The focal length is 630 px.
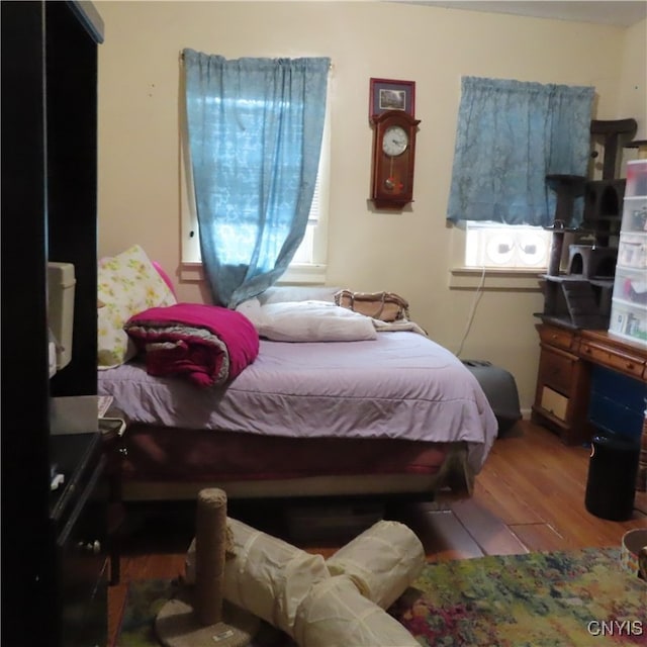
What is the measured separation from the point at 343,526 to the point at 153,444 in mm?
823

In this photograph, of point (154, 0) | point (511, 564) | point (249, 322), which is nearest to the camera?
point (511, 564)

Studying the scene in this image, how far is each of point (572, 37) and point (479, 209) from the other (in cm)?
116

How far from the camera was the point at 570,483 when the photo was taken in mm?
3088

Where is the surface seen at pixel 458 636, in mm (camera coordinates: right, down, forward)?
(419, 971, 1944)

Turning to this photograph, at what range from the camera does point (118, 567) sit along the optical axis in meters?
2.13

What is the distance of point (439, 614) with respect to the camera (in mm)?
2047

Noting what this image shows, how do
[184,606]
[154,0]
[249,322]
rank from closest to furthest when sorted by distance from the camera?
[184,606]
[249,322]
[154,0]

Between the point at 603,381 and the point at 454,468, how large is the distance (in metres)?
1.42

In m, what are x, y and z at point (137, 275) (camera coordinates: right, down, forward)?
(-0.84, -0.22, 2.85)

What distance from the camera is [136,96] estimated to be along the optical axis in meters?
3.33

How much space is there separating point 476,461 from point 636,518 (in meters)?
0.91

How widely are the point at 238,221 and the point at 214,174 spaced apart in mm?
276

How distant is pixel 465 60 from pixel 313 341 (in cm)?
192

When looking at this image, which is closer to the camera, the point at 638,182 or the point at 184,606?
the point at 184,606

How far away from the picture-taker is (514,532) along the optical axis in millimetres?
2598

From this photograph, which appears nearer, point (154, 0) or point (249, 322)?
point (249, 322)

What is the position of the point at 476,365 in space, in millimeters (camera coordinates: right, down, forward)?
(907, 249, 3713)

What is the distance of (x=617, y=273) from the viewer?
338 cm

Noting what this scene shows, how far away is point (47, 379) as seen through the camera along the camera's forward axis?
101 centimetres

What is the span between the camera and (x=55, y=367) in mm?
1293

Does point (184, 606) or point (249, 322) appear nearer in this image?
point (184, 606)

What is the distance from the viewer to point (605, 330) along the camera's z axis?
136 inches
